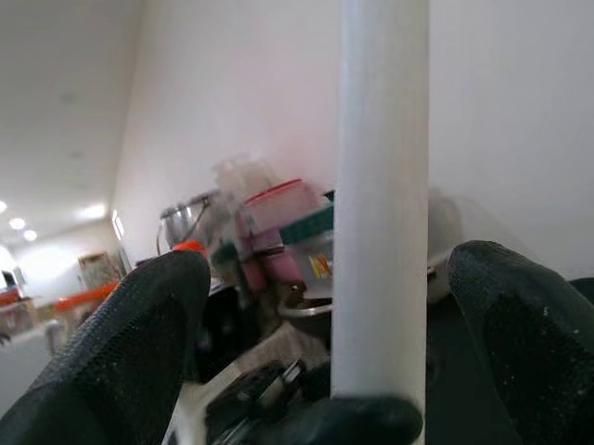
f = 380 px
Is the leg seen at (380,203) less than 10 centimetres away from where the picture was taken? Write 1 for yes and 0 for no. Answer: 1
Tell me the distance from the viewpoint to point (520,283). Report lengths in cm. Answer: roughly 7.1 centimetres
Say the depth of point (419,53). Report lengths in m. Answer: roughly 0.085 metres
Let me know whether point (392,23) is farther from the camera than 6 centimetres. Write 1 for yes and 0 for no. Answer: 1
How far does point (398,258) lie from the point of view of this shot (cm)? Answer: roughly 8.3 centimetres
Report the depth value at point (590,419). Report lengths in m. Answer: roughly 0.057 metres
